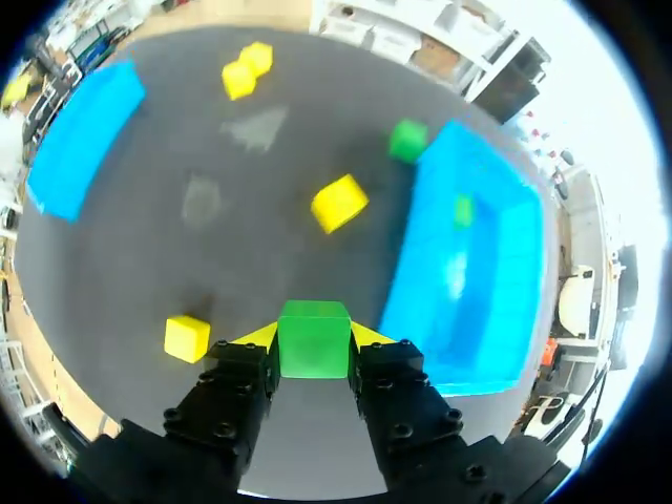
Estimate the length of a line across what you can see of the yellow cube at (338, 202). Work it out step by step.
Real size ≈ 3.3 cm
Edge pixels: (327, 185), (349, 219)
Apparent size = √((349 − 327)² + (219 − 185)²) = 40 px
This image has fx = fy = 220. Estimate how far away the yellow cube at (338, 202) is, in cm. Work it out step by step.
Depth = focal length × real size / apparent size = 220 × 3.3 / 40 = 18.1 cm
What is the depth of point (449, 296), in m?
0.199
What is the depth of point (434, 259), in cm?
13.6
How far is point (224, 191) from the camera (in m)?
0.193
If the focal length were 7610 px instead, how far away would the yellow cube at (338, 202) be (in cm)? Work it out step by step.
Depth = focal length × real size / apparent size = 7610 × 3.3 / 40 = 627.8 cm
